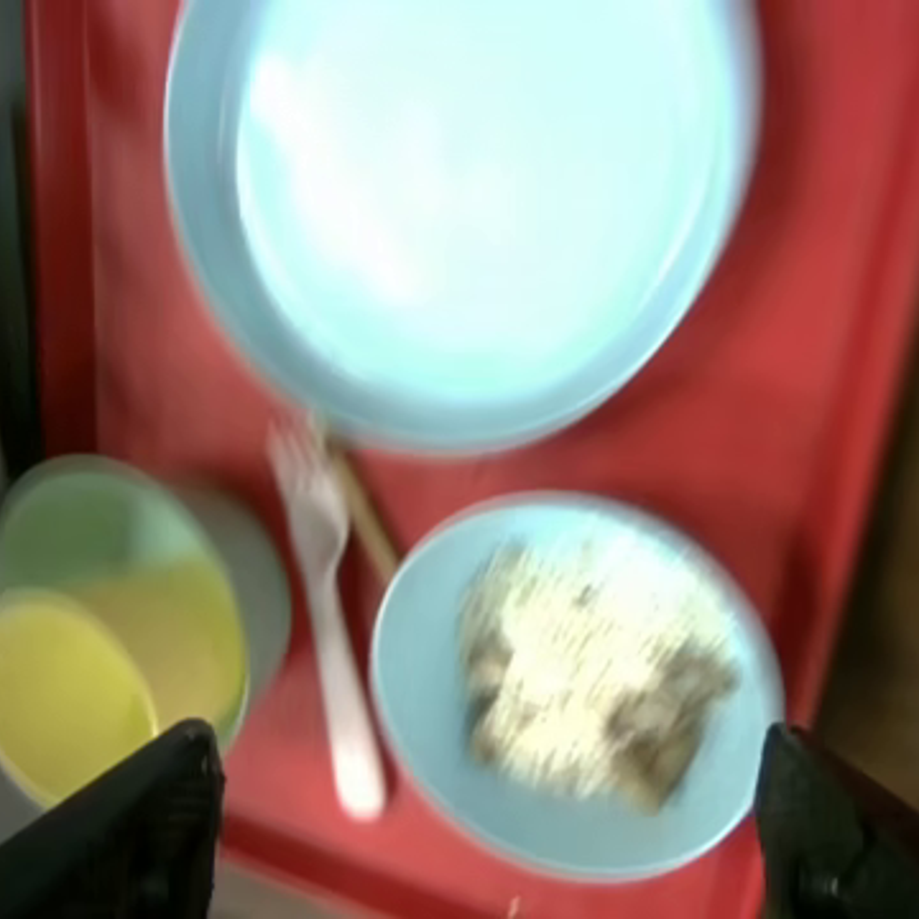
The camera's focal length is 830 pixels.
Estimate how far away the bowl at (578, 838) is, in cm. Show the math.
Physical size ≈ 12.2 cm
Opposite edges: (515, 860), (632, 509)
Size in pixels = sqrt((632 - 515)^2 + (860 - 509)^2) = 370 px
Depth = focal length * physical size / size in pixels = 830 * 12.2 / 370 = 27.4 cm
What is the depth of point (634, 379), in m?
0.26
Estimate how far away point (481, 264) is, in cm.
26.0
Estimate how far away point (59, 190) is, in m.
0.31
